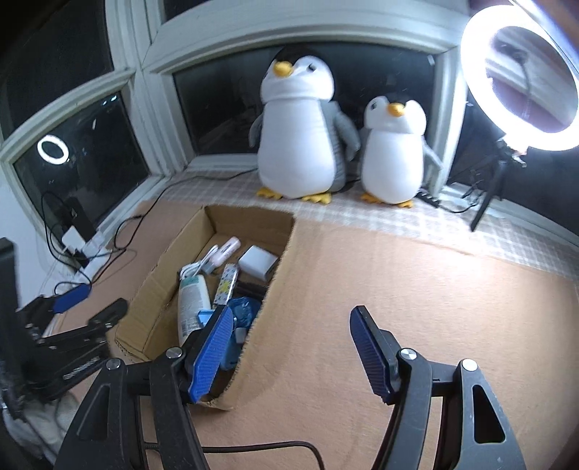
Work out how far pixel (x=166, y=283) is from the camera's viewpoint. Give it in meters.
0.289
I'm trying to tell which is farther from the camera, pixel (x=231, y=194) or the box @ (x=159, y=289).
pixel (x=231, y=194)
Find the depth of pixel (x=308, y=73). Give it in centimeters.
27.4
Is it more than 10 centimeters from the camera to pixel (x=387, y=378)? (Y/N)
N.
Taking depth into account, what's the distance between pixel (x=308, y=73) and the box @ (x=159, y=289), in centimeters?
40.2
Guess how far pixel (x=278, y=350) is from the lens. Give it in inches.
9.7
